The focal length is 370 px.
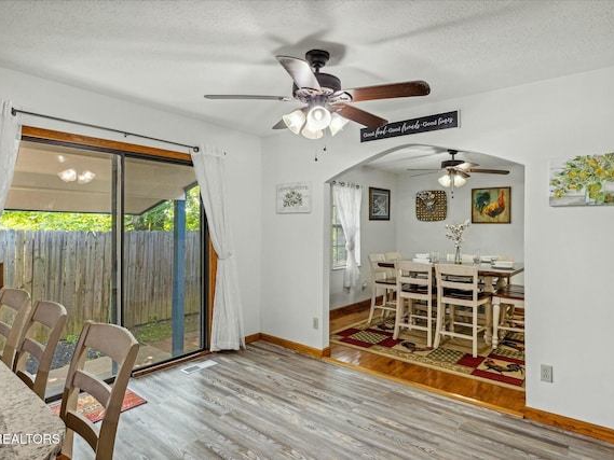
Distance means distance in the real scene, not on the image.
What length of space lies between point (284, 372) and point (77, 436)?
1.66m

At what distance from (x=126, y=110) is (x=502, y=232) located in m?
5.72

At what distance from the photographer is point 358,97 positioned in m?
2.28

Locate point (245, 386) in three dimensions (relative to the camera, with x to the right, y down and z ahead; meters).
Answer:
(-0.52, 1.34, 3.16)

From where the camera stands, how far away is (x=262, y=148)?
14.9 ft

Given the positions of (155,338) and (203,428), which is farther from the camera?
(155,338)

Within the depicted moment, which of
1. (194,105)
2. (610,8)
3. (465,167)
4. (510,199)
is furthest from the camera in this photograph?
(510,199)

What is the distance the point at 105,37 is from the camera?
217 cm

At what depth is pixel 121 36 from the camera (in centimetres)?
216

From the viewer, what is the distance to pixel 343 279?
6.05 m

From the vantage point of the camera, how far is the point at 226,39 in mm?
2175

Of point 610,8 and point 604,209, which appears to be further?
point 604,209

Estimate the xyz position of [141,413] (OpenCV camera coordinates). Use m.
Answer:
(-1.20, 1.33, 2.69)

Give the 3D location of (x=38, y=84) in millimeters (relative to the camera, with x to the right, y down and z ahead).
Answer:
(-2013, -1091, 2782)

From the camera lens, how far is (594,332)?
252 cm

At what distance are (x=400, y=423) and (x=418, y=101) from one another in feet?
8.50

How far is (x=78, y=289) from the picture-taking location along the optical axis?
10.2 feet

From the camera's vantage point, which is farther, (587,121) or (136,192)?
(136,192)

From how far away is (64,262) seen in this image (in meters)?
3.04

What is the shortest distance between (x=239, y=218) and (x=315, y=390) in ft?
6.80

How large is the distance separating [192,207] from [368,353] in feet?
8.02

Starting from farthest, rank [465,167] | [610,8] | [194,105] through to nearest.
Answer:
[465,167], [194,105], [610,8]

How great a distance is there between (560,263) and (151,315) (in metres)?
3.48
